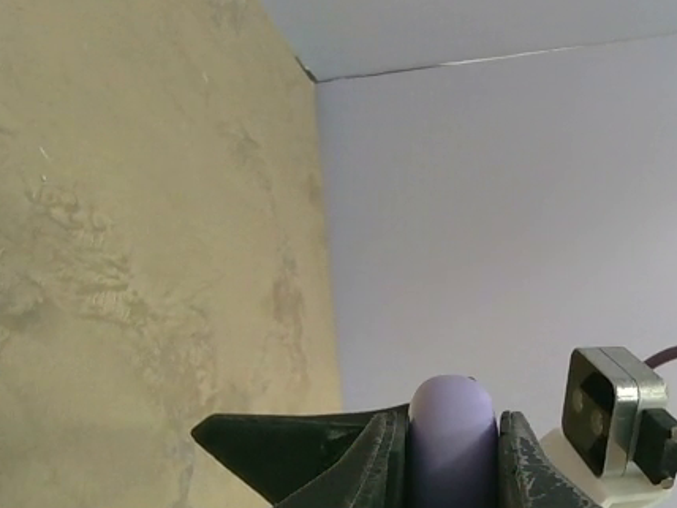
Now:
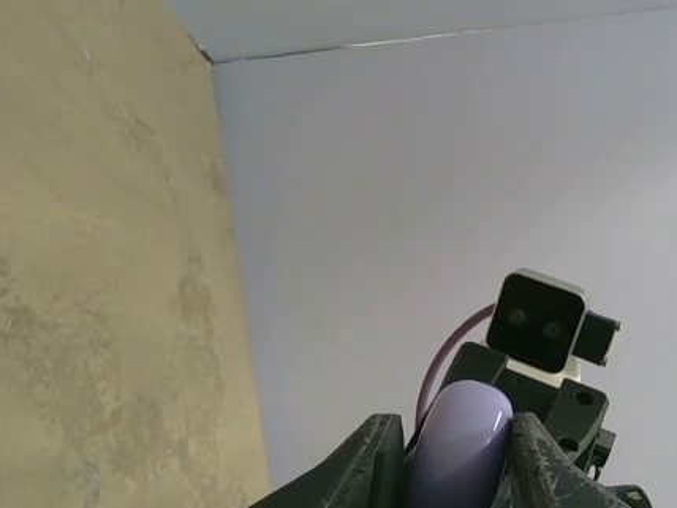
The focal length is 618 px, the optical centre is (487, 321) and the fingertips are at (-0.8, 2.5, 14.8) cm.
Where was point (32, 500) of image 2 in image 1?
[137, 472]
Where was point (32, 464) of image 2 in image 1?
[138, 439]
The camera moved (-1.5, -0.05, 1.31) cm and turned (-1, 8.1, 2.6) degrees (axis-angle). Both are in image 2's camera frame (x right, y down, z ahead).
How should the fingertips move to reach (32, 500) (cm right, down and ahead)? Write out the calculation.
Match in image 1: (137, 472)
Lens distortion: too large to triangulate
Estimated depth ≈ 28.6 cm
Right of the camera ≈ -21.4 cm
Down from the camera ≈ 8.4 cm
Offset = (right, down, depth) − fingertips = (-21.4, 8.4, 28.6) − (-0.8, 2.5, 14.8) = (-20.6, 5.9, 13.8) cm
Between the fingers? no
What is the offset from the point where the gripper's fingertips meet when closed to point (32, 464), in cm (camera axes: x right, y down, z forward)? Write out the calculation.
Match in image 1: (138, 439)
Lens distortion: too large to triangulate
Estimated depth ≈ 29.0 cm
Right of the camera ≈ -21.7 cm
Down from the camera ≈ 6.8 cm
Offset = (right, down, depth) − fingertips = (-21.7, 6.8, 29.0) − (-0.8, 2.5, 14.8) = (-20.9, 4.3, 14.2) cm
Between the fingers? no
